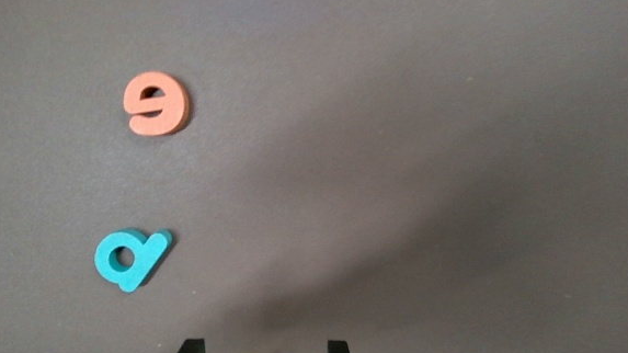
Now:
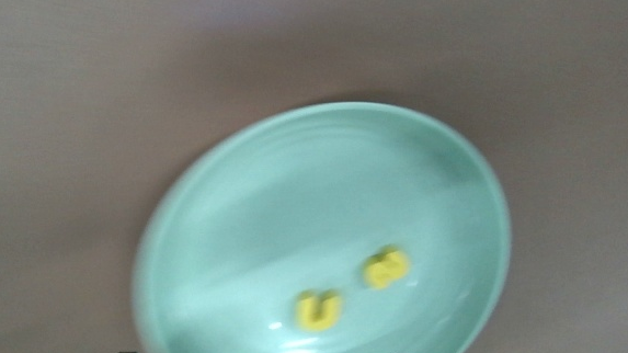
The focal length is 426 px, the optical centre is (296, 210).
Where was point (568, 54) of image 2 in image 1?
out of view
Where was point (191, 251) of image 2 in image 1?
out of view
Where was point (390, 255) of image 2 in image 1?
out of view
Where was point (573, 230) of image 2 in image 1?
out of view
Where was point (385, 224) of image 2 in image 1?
out of view
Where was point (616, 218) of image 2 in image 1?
out of view
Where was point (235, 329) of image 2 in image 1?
out of view
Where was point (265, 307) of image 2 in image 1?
out of view
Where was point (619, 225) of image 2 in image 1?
out of view
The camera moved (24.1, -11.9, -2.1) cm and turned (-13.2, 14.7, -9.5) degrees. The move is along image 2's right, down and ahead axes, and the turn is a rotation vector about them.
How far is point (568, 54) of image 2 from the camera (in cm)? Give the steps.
Match in image 1: out of view, so can't triangulate
Estimated depth ≈ 22.8 cm
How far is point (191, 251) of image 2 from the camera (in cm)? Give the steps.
Match in image 1: out of view, so can't triangulate
Estimated depth ≈ 21.8 cm
